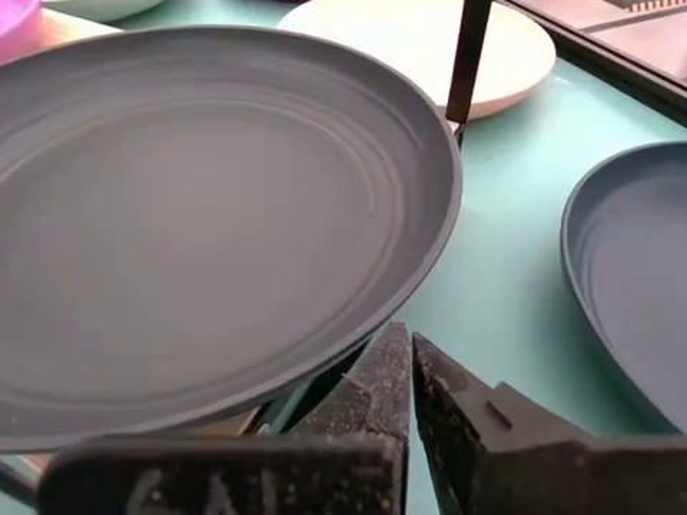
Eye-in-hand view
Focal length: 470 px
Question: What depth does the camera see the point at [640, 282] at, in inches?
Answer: 7.5 inches

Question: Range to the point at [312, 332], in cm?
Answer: 13.2 centimeters

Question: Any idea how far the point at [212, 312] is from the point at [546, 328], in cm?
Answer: 13.0 centimeters

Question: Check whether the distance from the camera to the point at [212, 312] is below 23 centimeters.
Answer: yes

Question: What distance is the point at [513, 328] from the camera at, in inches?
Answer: 7.3 inches

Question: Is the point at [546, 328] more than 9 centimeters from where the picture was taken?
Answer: yes

